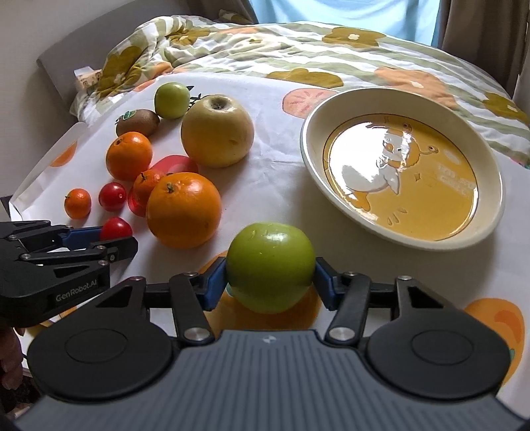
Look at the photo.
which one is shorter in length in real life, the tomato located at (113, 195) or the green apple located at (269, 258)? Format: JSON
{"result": "tomato"}

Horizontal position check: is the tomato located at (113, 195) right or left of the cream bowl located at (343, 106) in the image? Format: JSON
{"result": "left"}

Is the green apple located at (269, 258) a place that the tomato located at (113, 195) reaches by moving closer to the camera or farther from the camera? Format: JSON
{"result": "closer"}

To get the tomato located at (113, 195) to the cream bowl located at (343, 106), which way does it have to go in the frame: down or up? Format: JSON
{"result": "up"}

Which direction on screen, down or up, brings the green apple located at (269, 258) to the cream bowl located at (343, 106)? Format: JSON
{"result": "up"}

